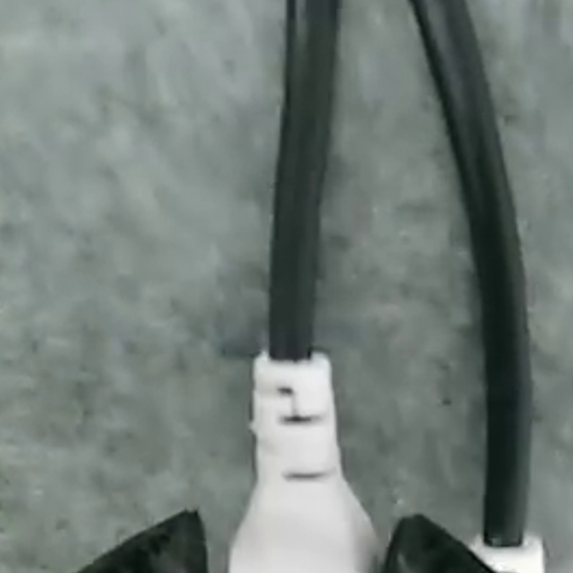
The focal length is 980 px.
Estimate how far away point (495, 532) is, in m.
0.138
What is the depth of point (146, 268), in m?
0.123
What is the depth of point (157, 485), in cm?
13.7
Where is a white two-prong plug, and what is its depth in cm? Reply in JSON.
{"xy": [300, 561], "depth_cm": 12.3}
